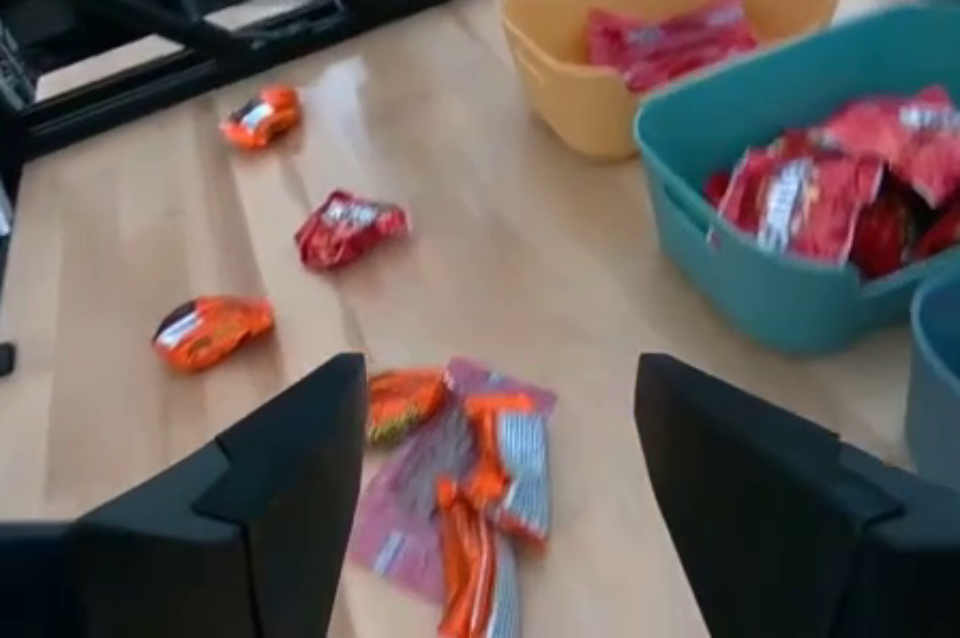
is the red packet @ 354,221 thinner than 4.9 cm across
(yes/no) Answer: No
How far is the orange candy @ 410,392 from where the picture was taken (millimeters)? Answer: 344 mm
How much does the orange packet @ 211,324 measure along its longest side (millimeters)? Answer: 60 mm
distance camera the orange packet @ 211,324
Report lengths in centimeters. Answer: 40.5 cm
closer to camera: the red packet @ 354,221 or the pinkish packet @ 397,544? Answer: The pinkish packet
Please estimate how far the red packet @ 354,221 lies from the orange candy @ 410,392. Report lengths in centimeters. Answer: 14.0 cm
